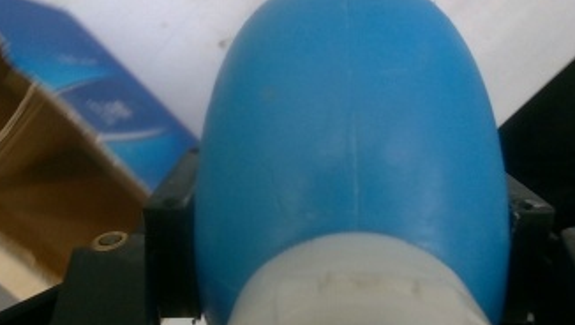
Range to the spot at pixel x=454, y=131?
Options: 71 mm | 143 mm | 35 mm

71 mm

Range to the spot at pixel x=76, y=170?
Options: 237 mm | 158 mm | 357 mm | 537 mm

357 mm

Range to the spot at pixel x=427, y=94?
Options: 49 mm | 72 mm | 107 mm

72 mm

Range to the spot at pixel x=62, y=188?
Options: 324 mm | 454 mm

324 mm

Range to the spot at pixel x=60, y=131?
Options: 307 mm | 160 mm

307 mm

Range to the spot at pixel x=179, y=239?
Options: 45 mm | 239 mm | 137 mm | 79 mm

79 mm

